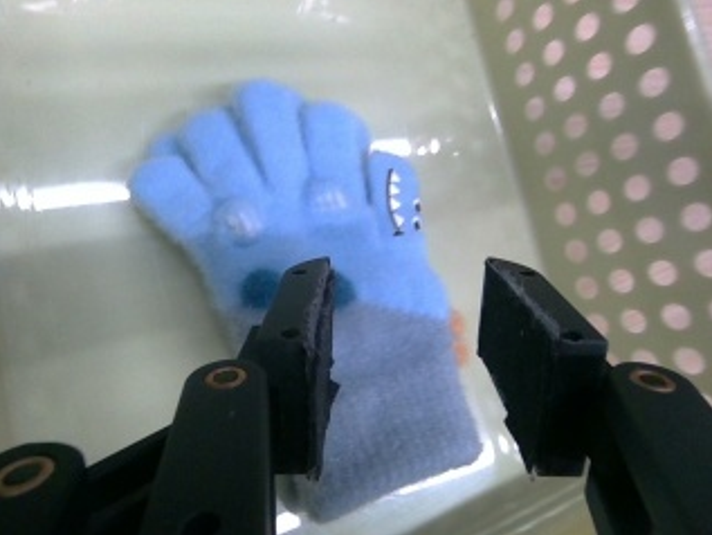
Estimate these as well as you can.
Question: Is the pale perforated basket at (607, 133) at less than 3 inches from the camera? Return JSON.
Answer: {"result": false}

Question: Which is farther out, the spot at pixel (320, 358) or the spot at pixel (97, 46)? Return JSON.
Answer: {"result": "spot at pixel (97, 46)"}

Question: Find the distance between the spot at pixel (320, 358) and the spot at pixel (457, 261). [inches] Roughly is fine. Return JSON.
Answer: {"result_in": 5}

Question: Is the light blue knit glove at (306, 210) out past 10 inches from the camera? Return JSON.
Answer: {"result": false}

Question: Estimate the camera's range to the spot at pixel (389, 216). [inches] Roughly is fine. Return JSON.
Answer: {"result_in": 6}

